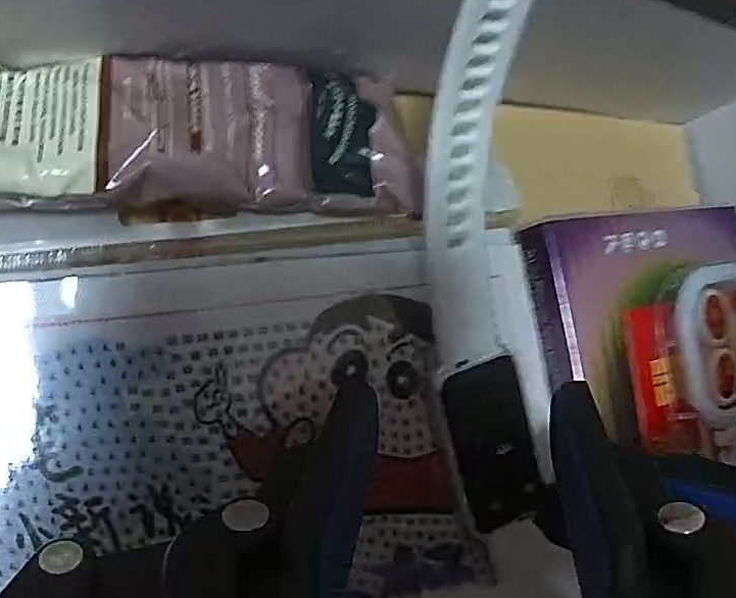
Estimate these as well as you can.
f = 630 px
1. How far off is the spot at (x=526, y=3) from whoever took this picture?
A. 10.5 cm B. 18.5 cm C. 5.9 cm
A
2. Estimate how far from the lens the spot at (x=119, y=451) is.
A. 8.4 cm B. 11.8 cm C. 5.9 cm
B
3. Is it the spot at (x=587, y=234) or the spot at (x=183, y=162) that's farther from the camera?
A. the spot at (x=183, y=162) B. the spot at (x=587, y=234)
B
